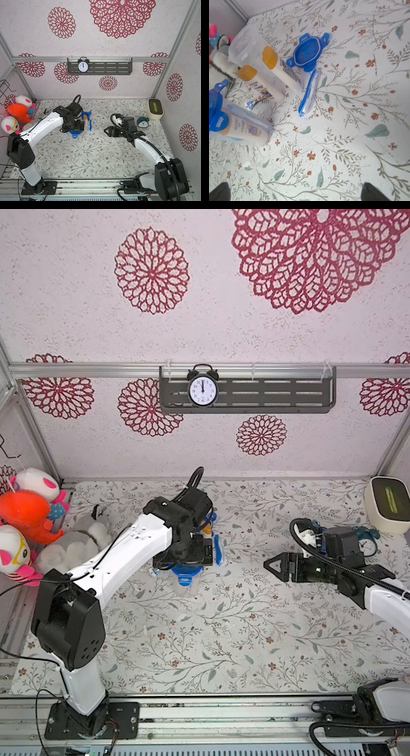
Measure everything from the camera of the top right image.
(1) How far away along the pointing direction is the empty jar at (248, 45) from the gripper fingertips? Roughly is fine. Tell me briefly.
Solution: Roughly 221 millimetres.
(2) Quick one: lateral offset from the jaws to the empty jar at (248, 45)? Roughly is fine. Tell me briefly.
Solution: 92 millimetres to the left.
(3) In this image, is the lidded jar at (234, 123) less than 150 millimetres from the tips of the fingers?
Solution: no
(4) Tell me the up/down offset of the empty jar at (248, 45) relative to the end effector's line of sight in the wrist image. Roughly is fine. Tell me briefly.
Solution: Go 81 millimetres up.
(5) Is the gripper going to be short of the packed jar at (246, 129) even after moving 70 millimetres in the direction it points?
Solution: yes
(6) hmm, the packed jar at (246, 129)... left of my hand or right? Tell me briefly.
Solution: Left for the packed jar at (246, 129).
